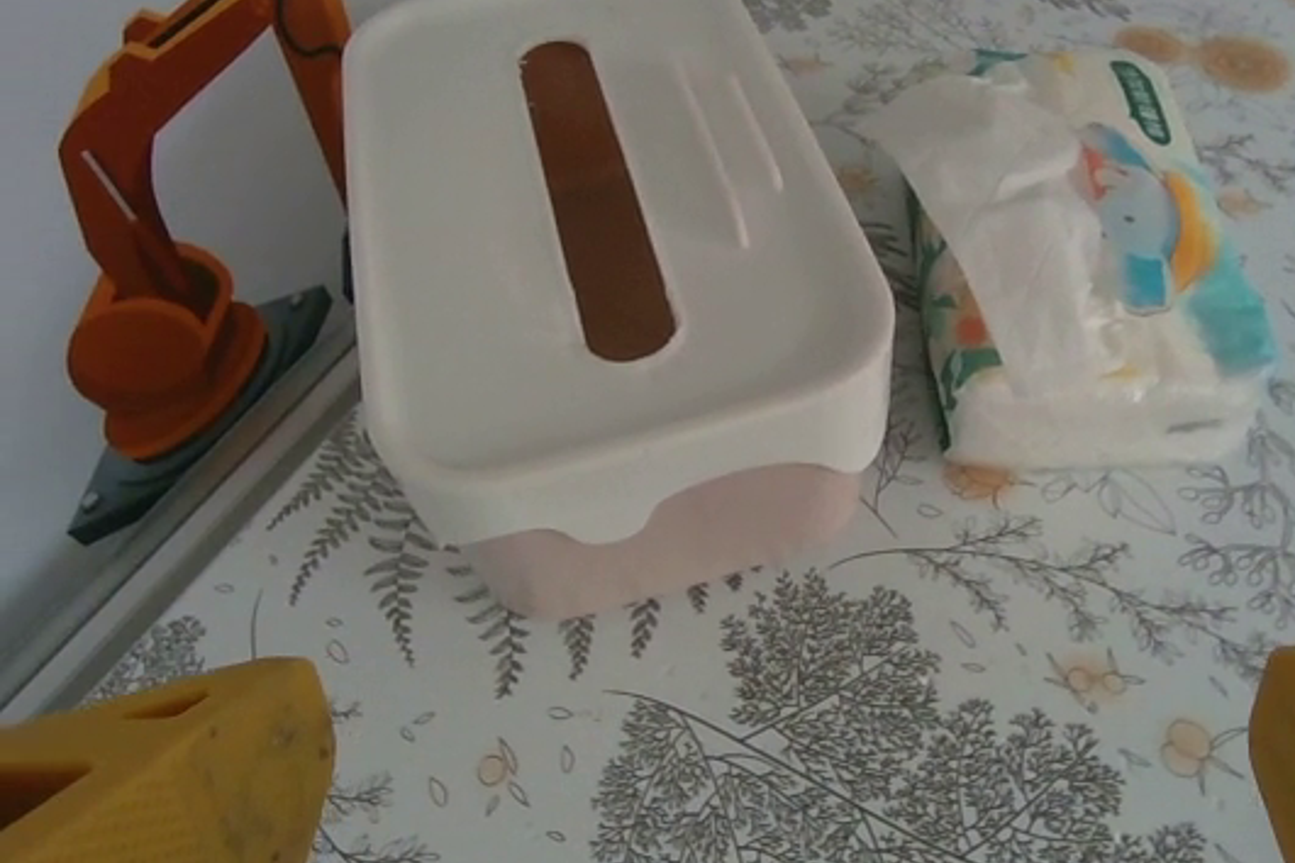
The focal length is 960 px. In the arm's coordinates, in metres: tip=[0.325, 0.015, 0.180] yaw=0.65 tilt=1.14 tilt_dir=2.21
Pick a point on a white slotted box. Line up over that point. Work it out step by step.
White slotted box: pixel (613, 247)
Where the gripper would land: below the picture
Error right in the picture ≈ -0.043 m
Error up in the picture ≈ 0.148 m
Picture right, in the arm's axes = (cos(yaw), sin(yaw)) = (cos(0.65), sin(0.65)) = (0.796, 0.605)
Picture up, in the arm's axes = (-sin(yaw), cos(yaw)) = (-0.605, 0.796)
Move = error right · picture right + error up · picture up = -0.043 · (0.796, 0.605) + 0.148 · (-0.605, 0.796) = (-0.124, 0.092) m
New position = tip + move = (0.325, 0.015) + (-0.124, 0.092) = (0.201, 0.107) m
Length of the move = √((-0.124)² + 0.092²) = 0.154 m
Lined up already (within 0.02 m)? 0.154 ≥ 0.02, so no
